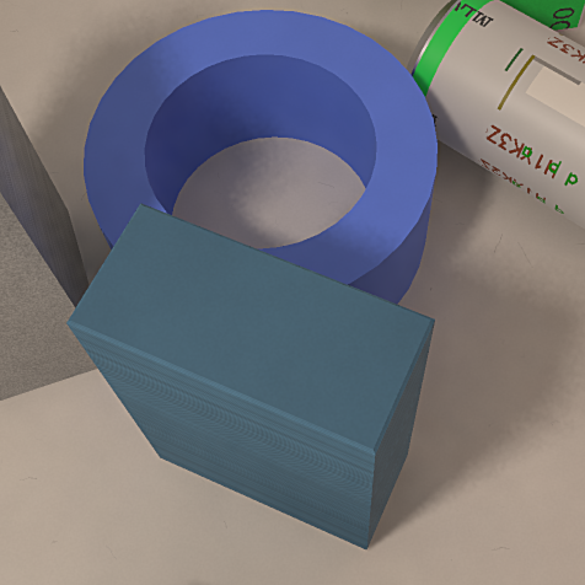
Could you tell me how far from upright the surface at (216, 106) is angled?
0°

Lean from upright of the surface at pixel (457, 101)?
30°

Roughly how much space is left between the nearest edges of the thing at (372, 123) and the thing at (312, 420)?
6 millimetres

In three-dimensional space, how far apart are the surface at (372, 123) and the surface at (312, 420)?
140 millimetres

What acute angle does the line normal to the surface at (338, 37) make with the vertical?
0°

